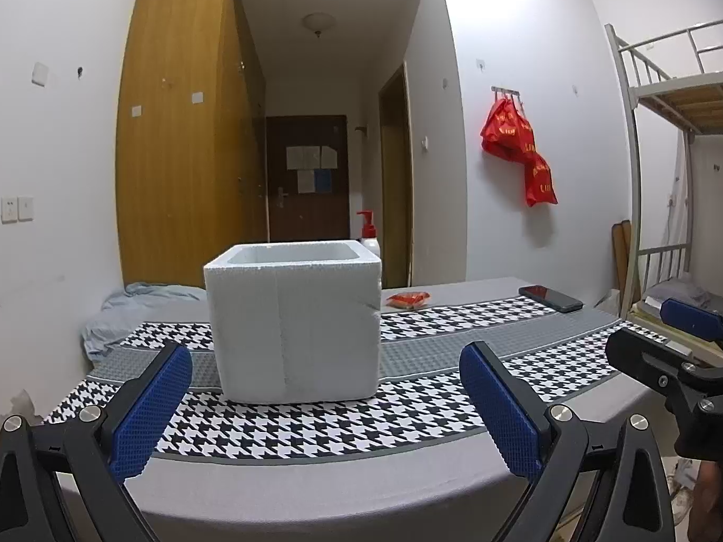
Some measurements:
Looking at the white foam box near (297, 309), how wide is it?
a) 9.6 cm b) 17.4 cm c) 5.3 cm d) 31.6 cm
b) 17.4 cm
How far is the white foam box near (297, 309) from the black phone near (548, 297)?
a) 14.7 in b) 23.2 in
b) 23.2 in
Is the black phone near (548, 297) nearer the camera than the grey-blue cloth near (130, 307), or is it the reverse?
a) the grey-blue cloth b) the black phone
b) the black phone
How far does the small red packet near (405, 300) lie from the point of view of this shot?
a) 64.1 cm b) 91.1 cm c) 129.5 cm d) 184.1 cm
a) 64.1 cm
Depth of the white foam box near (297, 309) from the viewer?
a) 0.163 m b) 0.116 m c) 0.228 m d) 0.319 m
d) 0.319 m
